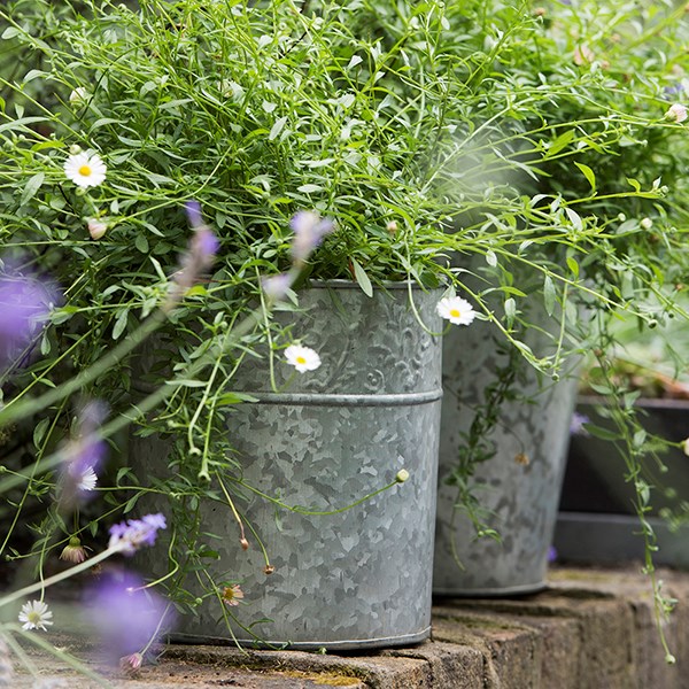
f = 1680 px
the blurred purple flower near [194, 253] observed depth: 84.7 centimetres
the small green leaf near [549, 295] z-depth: 95.5 centimetres
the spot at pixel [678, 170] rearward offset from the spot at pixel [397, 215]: 18.4 centimetres
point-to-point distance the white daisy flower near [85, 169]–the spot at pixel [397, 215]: 17.6 centimetres
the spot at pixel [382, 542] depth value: 95.9 centimetres
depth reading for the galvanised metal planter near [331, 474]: 94.1 centimetres
